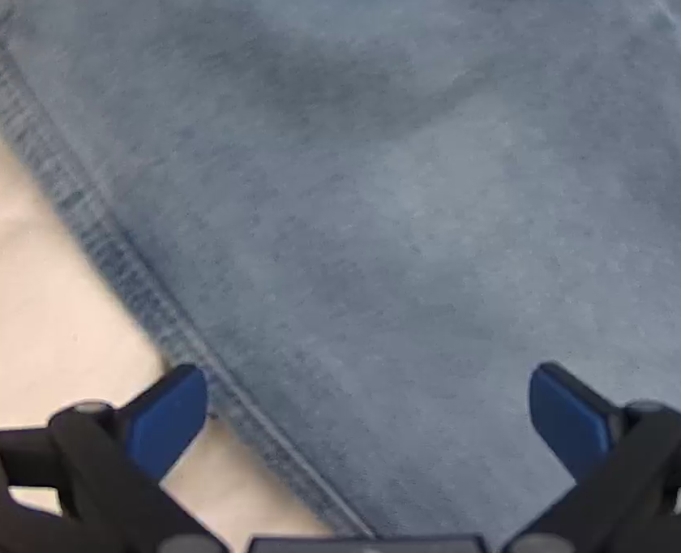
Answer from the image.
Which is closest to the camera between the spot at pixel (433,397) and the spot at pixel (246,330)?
the spot at pixel (246,330)

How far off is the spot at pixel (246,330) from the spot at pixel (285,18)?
around 10.3 cm

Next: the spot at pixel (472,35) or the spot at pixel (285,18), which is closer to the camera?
the spot at pixel (285,18)

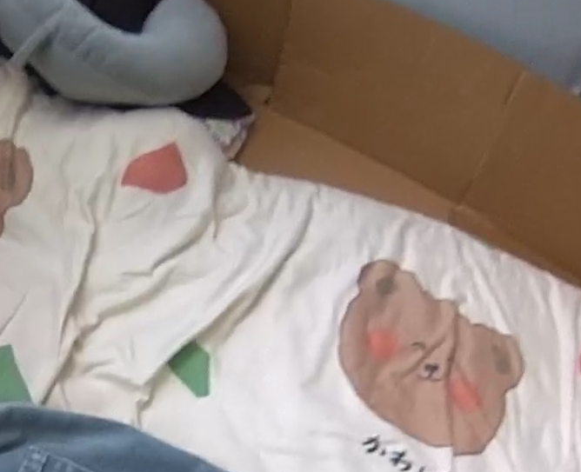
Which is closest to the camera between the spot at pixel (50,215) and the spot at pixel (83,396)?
the spot at pixel (83,396)

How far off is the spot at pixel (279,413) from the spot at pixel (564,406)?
around 33.7 cm

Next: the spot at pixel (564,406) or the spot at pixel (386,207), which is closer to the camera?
the spot at pixel (564,406)

